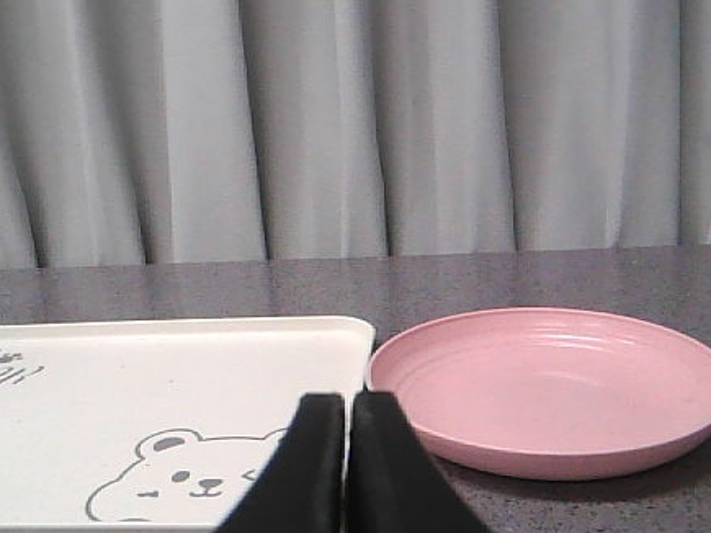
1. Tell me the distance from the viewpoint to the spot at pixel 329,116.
Its depth is about 81 cm.
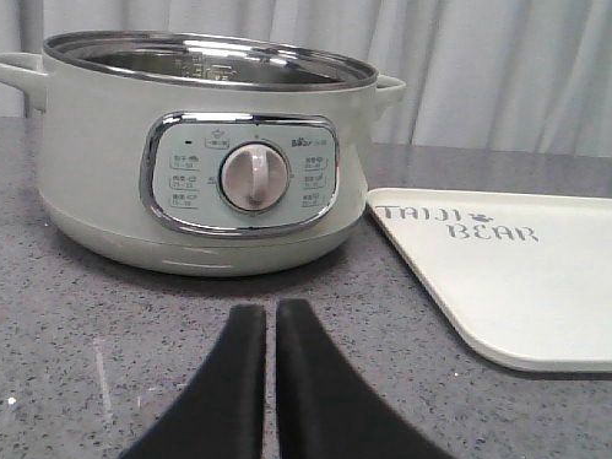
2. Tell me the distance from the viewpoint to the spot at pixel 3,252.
Its depth is about 41 cm.
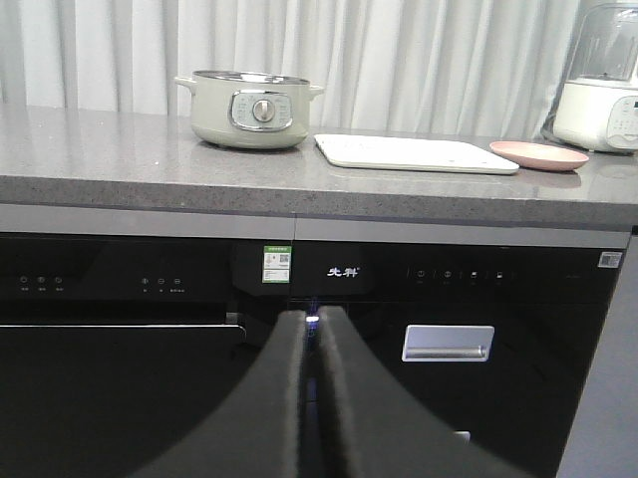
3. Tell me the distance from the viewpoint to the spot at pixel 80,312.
Its depth is about 79 cm.
